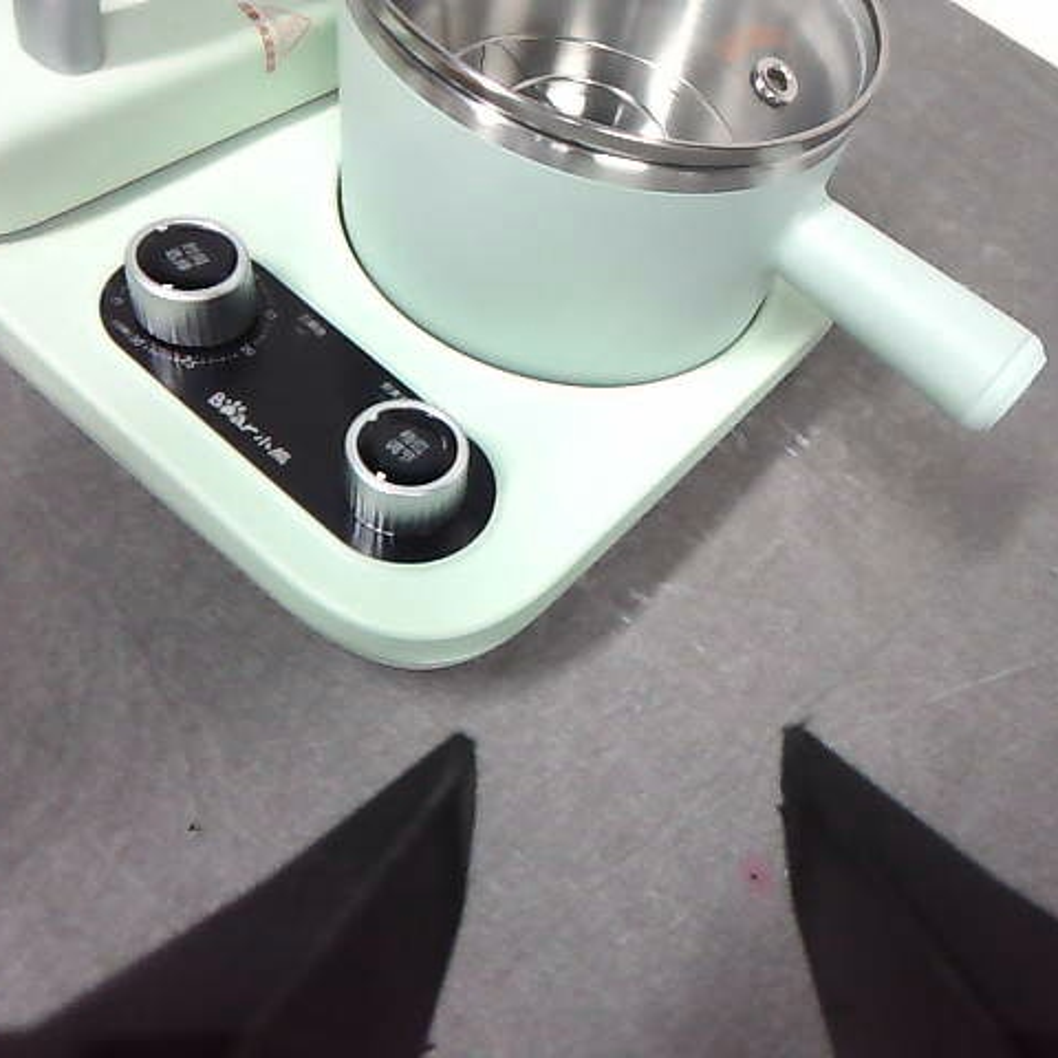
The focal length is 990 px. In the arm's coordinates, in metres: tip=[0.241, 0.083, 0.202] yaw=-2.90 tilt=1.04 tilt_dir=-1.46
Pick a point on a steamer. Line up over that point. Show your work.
Steamer: pixel (585, 241)
Spot straight below the gripper: (479, 1045)
Offset right in the image ~ -0.002 m
Offset up in the image ~ 0.173 m
Image right, in the arm's axes = (cos(yaw), sin(yaw)) = (cos(-2.90), sin(-2.90)) = (-0.971, -0.239)
Image up, in the arm's axes = (-sin(yaw), cos(yaw)) = (0.239, -0.971)
Move = offset right * image right + offset up * image up = -0.002 * (-0.971, -0.239) + 0.173 * (0.239, -0.971) = (0.043, -0.168) m
Target = tip + move = (0.241, 0.083) + (0.043, -0.168) = (0.284, -0.085) m
Distance to move = sqrt(0.043**2 + (-0.168)**2) = 0.173 m
Already lined up (within 0.02 m)? 0.173 >= 0.02, so no
